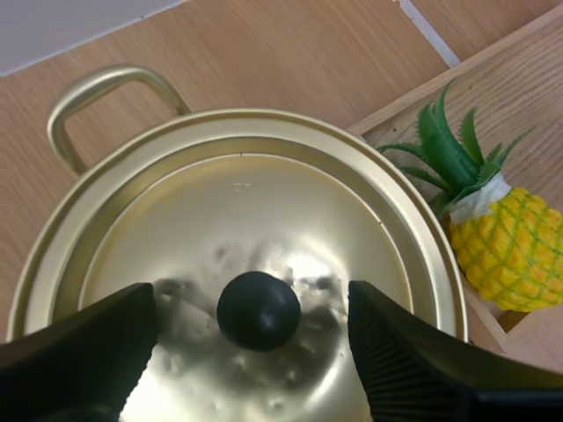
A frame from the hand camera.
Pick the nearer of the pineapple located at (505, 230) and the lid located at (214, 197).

The closer one is the lid.

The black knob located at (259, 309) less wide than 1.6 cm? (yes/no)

No.

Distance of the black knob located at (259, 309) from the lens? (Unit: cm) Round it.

Its depth is about 10 cm.

